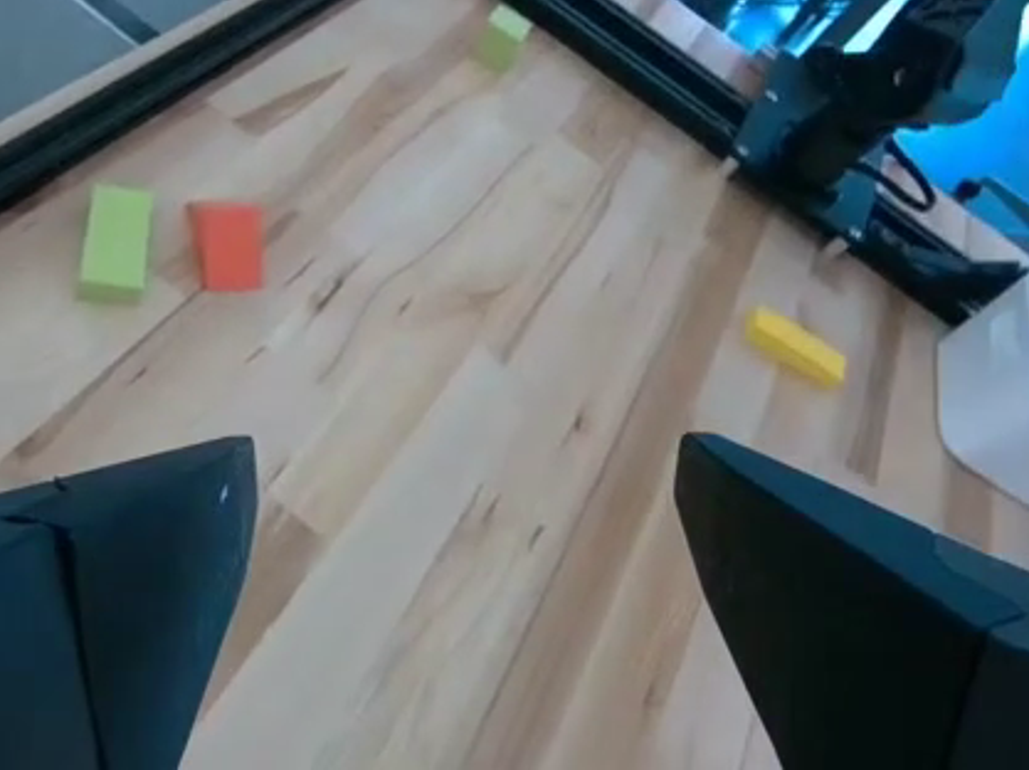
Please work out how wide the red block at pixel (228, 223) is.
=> ~3.3 cm
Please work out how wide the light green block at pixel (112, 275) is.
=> ~2.9 cm
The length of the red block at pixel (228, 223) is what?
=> ~4.7 cm
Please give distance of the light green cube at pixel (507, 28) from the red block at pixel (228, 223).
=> ~29.3 cm
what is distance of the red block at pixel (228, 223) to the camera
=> ~42.2 cm
